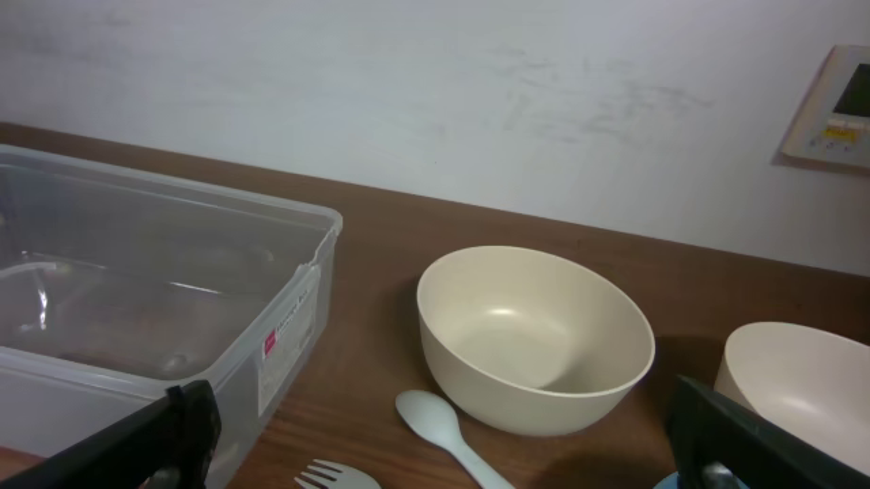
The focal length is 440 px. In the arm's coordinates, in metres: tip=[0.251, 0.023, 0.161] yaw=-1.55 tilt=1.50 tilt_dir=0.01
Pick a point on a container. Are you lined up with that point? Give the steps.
Container: pixel (167, 270)
Where the gripper would land, going straight down: below the image
Offset right in the image ≈ -0.213 m
Offset up in the image ≈ 0.254 m
Image right, in the arm's axes = (cos(yaw), sin(yaw)) = (cos(-1.55), sin(-1.55)) = (0.021, -1.000)
Image up, in the arm's axes = (-sin(yaw), cos(yaw)) = (1.000, 0.021)
Move = offset right × image right + offset up × image up = -0.213 × (0.021, -1.000) + 0.254 × (1.000, 0.021) = (0.250, 0.218) m
Target = tip + move = (0.251, 0.023) + (0.250, 0.218) = (0.501, 0.241) m
Distance to move = √(0.250² + 0.218²) = 0.332 m
Lined up (within 0.02 m)? 0.332 ≥ 0.02, so no
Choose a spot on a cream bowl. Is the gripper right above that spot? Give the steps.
Cream bowl: pixel (538, 344)
Where the gripper would land, going straight down: below the image
Offset right in the image ≈ 0.112 m
Offset up in the image ≈ 0.224 m
Image right, in the arm's axes = (cos(yaw), sin(yaw)) = (cos(-1.55), sin(-1.55)) = (0.021, -1.000)
Image up, in the arm's axes = (-sin(yaw), cos(yaw)) = (1.000, 0.021)
Move = offset right × image right + offset up × image up = 0.112 × (0.021, -1.000) + 0.224 × (1.000, 0.021) = (0.226, -0.107) m
Target = tip + move = (0.251, 0.023) + (0.226, -0.107) = (0.477, -0.084) m
Distance to move = √(0.226² + (-0.107)²) = 0.250 m
Lined up (within 0.02 m)? 0.250 ≥ 0.02, so no
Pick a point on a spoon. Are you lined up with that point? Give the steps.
Spoon: pixel (427, 413)
Where the gripper would land, going straight down: below the image
Offset right in the image ≈ 0.017 m
Offset up in the image ≈ 0.137 m
Image right, in the arm's axes = (cos(yaw), sin(yaw)) = (cos(-1.55), sin(-1.55)) = (0.021, -1.000)
Image up, in the arm's axes = (-sin(yaw), cos(yaw)) = (1.000, 0.021)
Move = offset right × image right + offset up × image up = 0.017 × (0.021, -1.000) + 0.137 × (1.000, 0.021) = (0.137, -0.014) m
Target = tip + move = (0.251, 0.023) + (0.137, -0.014) = (0.388, 0.009) m
Distance to move = √(0.137² + (-0.014)²) = 0.138 m
Lined up (within 0.02 m)? 0.138 ≥ 0.02, so no
